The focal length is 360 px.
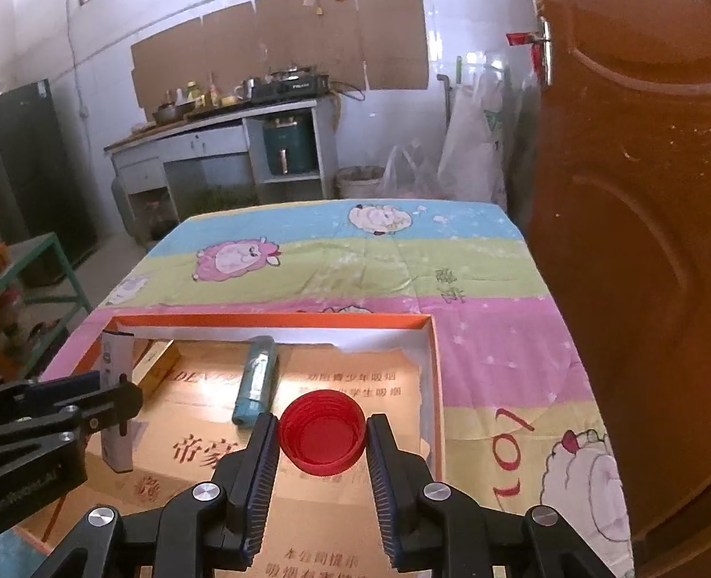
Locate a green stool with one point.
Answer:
(18, 269)

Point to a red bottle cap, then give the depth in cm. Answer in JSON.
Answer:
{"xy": [322, 438], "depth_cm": 11.6}

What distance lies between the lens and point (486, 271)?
373 millimetres

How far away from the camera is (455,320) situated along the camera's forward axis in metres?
0.309

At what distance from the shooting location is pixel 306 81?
1341 mm

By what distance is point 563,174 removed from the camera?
71.0cm

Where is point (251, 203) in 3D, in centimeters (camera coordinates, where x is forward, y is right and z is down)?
(177.9, -53.2, -45.8)

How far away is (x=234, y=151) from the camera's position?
1.533m

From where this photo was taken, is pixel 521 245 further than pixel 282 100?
No

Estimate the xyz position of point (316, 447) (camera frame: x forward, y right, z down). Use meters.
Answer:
(0.114, -0.013, 0.055)

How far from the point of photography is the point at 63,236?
200.2 centimetres

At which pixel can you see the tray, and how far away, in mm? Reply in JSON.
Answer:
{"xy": [433, 375], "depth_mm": 225}

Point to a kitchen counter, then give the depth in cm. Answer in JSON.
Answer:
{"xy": [217, 138], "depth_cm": 148.4}

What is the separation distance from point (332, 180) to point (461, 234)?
1.406 meters

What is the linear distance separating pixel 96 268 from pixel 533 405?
8.485ft

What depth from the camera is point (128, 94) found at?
5.922 ft

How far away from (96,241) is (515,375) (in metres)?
3.115

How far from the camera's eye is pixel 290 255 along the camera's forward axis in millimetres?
425

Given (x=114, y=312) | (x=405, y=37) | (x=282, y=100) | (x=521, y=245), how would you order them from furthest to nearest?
1. (x=405, y=37)
2. (x=282, y=100)
3. (x=521, y=245)
4. (x=114, y=312)

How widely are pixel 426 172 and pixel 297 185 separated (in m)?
0.681

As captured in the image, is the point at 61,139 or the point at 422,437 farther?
the point at 61,139
